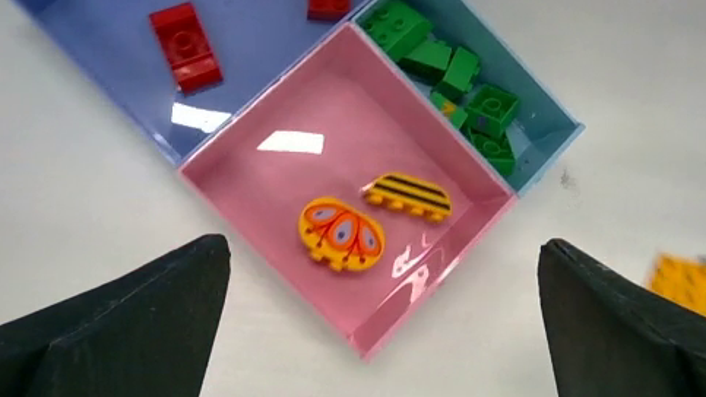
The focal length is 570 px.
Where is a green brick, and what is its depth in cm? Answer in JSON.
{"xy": [491, 108], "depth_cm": 44.2}
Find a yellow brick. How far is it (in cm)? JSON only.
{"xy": [687, 283], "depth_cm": 27.3}
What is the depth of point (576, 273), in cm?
11.7
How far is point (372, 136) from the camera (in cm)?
44.3
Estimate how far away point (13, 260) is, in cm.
38.2
